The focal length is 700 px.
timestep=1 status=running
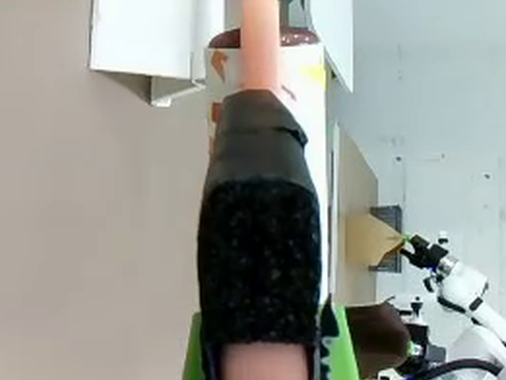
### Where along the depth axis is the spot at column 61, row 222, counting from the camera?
515 millimetres

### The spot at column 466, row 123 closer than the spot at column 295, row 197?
no

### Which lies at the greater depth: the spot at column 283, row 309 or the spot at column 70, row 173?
the spot at column 70, row 173

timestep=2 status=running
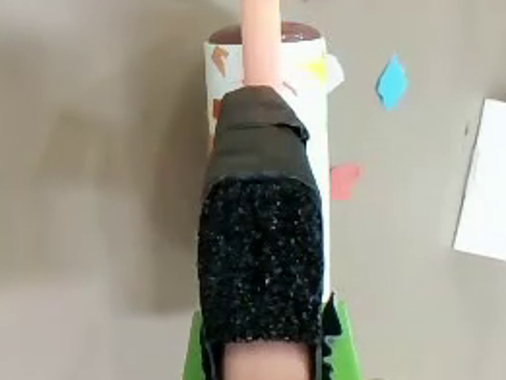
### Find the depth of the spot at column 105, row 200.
248 millimetres

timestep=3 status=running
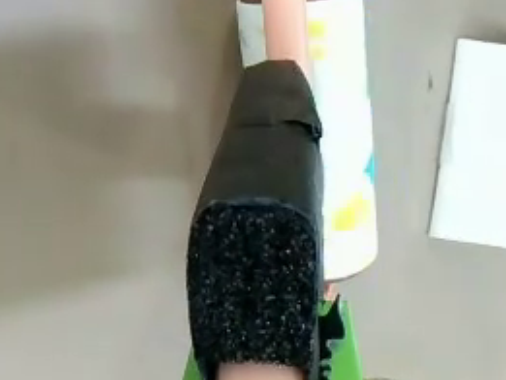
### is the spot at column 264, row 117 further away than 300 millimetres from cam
no

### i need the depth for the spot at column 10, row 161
201 millimetres

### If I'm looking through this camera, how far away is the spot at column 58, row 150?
211 millimetres

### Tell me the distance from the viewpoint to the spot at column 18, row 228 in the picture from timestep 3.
207 millimetres

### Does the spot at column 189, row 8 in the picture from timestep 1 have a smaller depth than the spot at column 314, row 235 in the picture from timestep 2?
no

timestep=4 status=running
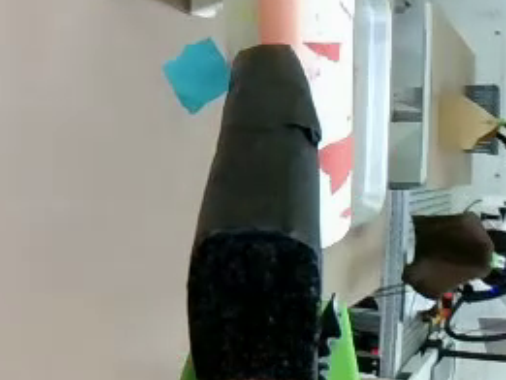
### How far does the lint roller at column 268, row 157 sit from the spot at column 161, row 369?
499 millimetres

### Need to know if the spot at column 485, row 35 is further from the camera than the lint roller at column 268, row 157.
yes

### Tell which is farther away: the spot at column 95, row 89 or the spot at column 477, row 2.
the spot at column 477, row 2

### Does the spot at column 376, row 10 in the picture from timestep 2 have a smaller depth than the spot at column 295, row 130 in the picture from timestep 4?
no

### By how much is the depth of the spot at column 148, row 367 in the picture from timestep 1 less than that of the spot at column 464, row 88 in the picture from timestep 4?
2108 millimetres

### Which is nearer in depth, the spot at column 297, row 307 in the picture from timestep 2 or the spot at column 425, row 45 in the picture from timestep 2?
the spot at column 297, row 307 in the picture from timestep 2

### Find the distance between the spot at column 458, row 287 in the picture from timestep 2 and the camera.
469 millimetres

